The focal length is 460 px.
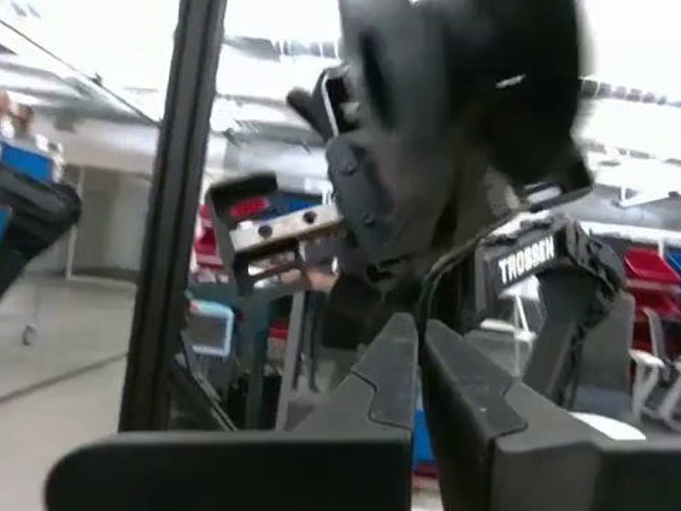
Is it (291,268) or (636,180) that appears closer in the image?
(291,268)

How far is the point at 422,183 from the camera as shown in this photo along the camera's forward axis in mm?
166

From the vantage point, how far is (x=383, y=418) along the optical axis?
2.38 inches

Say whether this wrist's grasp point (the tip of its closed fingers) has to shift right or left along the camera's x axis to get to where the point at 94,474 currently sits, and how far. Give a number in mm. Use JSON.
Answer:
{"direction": "left", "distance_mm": 38}

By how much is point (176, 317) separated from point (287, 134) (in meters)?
4.593

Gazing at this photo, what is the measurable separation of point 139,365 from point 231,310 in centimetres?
184.4

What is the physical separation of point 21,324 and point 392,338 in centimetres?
507.1

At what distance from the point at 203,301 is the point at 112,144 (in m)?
3.302

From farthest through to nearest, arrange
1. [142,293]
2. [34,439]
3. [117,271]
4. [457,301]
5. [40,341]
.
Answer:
[117,271] > [40,341] > [34,439] > [142,293] > [457,301]

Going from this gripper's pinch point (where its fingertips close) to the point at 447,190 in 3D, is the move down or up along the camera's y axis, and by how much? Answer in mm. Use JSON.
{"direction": "up", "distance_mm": 43}

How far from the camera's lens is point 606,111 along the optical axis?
381.9 centimetres

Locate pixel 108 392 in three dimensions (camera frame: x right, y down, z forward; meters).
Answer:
(-1.495, 0.886, 3.068)

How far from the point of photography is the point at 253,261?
0.688 feet

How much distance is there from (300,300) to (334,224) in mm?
2084

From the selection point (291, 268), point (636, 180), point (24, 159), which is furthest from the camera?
point (636, 180)

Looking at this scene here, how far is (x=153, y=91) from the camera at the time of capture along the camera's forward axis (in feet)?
15.073

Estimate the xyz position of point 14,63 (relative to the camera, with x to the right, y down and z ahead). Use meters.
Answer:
(-2.827, -1.676, 4.197)

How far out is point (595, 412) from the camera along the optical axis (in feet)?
7.484

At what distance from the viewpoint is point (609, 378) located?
243.8 centimetres

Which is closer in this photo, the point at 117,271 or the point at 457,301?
the point at 457,301

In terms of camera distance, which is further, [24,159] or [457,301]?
[24,159]

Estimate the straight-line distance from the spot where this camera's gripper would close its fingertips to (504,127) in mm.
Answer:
75

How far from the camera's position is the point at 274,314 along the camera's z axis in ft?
7.568

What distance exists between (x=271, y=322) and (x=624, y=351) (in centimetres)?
194.1

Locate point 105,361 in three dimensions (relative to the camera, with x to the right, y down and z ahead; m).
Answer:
(-1.820, 0.823, 3.695)

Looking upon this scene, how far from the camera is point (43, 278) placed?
4785mm

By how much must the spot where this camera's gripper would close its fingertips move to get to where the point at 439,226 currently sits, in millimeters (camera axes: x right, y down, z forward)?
(23, -31, 83)
